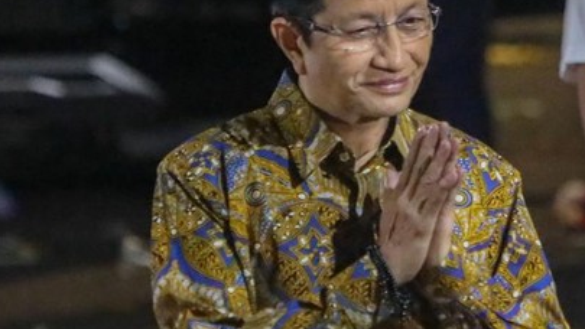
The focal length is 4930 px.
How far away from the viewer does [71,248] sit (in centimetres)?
1631

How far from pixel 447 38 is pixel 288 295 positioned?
6.29 m

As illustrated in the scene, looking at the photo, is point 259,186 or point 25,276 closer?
point 259,186

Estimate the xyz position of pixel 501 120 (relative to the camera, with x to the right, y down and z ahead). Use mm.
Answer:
(886, -186, 20848)

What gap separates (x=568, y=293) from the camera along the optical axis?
46.3ft

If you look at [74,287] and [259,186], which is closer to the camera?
[259,186]

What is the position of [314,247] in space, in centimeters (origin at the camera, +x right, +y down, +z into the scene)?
(3, 10, 572)

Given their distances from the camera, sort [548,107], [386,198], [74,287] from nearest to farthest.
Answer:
[386,198] → [74,287] → [548,107]

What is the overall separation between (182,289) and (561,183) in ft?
40.7

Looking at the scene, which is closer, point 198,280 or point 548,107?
point 198,280

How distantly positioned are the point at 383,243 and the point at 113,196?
12603 millimetres

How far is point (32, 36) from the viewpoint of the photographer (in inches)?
635

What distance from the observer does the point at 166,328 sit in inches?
226

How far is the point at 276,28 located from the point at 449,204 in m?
0.57

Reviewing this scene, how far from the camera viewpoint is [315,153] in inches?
229

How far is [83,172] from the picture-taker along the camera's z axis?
733 inches

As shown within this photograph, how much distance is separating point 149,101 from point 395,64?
10.6 m

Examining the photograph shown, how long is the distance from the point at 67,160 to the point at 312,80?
40.8 ft

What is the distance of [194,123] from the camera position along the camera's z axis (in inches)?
651

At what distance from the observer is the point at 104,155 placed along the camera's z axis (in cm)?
1711

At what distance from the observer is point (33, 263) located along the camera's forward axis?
15.9 m

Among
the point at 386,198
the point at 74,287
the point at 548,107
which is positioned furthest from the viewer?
the point at 548,107

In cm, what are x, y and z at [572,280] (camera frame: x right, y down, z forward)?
(81, 34, 1428)
